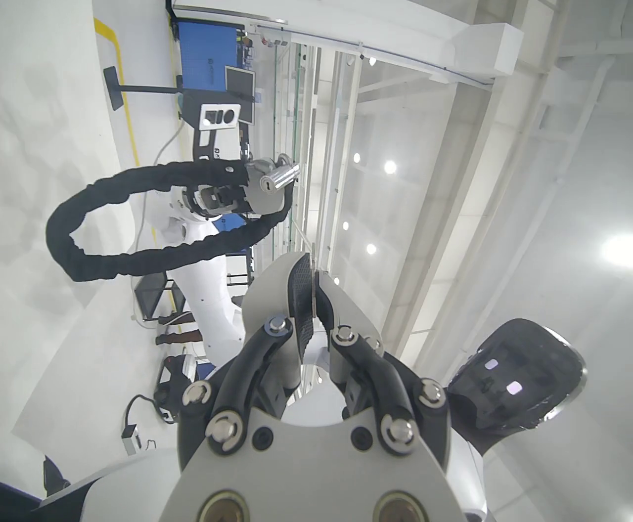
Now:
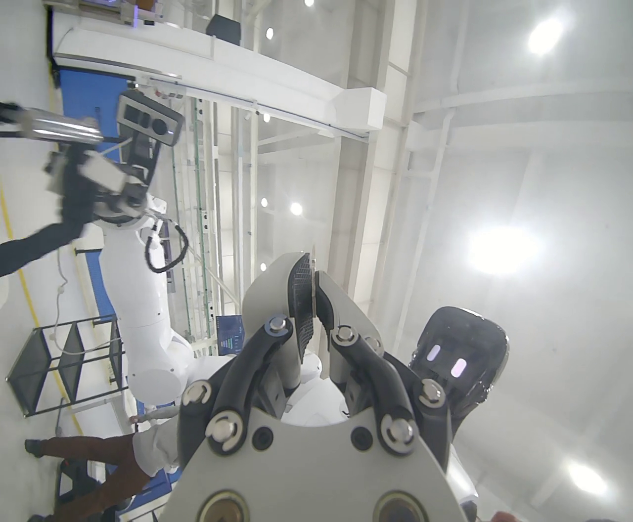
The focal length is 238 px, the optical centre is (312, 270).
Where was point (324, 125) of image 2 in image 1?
[439, 68]
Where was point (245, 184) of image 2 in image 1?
[339, 137]
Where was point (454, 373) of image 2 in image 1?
[510, 390]
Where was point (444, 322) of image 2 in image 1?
[515, 334]
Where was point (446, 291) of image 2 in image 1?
[554, 287]
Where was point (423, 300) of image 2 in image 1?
[521, 291]
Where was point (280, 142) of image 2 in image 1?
[383, 89]
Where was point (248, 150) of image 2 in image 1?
[347, 99]
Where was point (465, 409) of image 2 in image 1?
[509, 427]
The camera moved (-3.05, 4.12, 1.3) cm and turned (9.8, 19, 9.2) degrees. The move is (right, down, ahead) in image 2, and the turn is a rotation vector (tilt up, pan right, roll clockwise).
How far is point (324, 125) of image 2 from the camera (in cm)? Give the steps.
In image 1: (439, 68)
Lens distortion: too large to triangulate
Depth ≈ 427.7 cm
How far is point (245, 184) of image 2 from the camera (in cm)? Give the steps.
In image 1: (339, 137)
Lens distortion: small
Corrected for the turn = (339, 137) rotated by (-9.8, -19, -9.2) degrees = (242, 187)
Parallax in x = 242 - 245 = -3 px, too small to triangulate
Depth ≈ 494.1 cm
